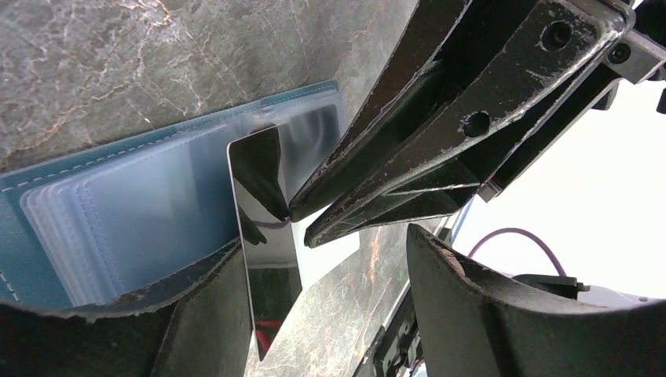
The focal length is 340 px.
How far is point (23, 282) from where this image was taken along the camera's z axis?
0.274ft

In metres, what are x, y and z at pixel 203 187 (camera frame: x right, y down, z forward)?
(-0.048, -0.001, 0.119)

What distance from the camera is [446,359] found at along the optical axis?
94 millimetres

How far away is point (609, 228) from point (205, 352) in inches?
24.94

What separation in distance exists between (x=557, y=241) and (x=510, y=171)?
528 mm

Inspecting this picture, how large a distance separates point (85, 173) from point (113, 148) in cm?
1.6

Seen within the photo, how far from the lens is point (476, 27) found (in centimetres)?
12.6

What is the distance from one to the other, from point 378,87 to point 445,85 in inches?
1.20

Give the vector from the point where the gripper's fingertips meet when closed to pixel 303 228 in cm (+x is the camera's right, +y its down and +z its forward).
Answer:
(-1.5, 0.0, 1.2)

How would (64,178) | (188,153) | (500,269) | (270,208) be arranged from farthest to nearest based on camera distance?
(500,269) → (270,208) → (188,153) → (64,178)

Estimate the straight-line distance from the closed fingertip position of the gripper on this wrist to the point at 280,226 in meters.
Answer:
0.023

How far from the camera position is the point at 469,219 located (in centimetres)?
54.1

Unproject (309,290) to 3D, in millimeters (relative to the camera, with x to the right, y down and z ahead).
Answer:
(-17, 59, 199)

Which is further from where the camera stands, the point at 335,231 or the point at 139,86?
the point at 335,231

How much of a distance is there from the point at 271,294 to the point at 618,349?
0.387ft

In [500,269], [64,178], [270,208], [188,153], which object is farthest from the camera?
[500,269]

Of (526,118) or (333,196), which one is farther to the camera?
(333,196)

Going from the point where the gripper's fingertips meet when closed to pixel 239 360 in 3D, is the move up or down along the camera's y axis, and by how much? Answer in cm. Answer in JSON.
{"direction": "down", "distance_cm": 3.6}

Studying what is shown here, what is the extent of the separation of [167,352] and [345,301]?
0.185 meters

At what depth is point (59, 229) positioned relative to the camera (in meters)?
0.084

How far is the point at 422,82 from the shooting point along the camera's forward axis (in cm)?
13.3

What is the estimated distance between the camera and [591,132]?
1.534 ft

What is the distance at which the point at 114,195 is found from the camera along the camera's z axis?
3.65 inches

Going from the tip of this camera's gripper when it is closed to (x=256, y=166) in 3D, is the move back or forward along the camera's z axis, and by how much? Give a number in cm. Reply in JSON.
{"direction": "back", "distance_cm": 2.1}

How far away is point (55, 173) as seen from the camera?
8.9 centimetres

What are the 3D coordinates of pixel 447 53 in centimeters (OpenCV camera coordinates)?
(4.2, -5.2, 13.0)

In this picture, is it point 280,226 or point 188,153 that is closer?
point 188,153
